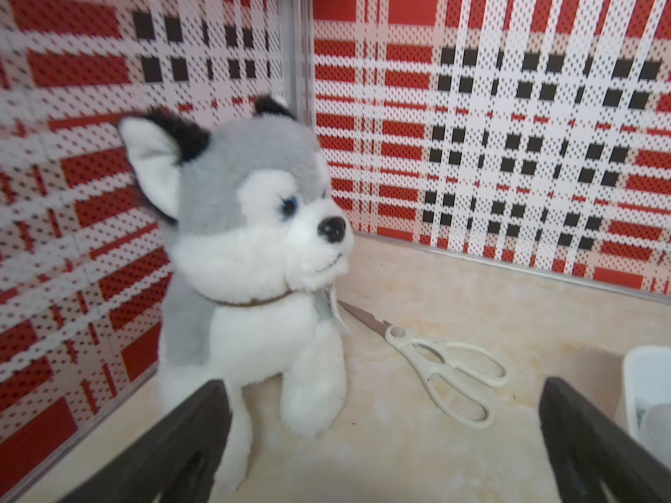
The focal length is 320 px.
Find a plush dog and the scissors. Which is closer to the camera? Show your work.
Plush dog: at (235, 183), depth ≈ 16.5 cm
Scissors: at (404, 340), depth ≈ 33.4 cm
Depths: 16.5 < 33.4
Closer: plush dog
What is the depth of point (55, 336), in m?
0.26
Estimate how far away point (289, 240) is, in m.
0.19
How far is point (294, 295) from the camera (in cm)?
21.9
